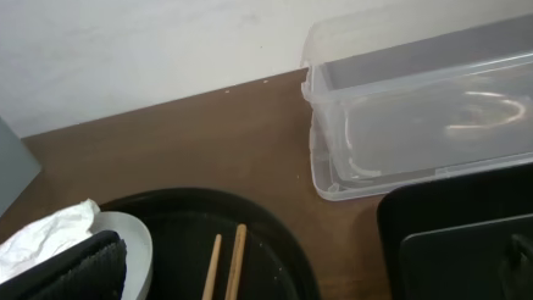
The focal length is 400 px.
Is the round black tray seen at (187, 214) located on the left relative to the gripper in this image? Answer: Yes
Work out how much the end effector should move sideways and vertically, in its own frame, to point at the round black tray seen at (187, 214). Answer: Move 4.7 inches left and 7.1 inches down.
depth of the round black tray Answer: 15.0 inches, roughly.
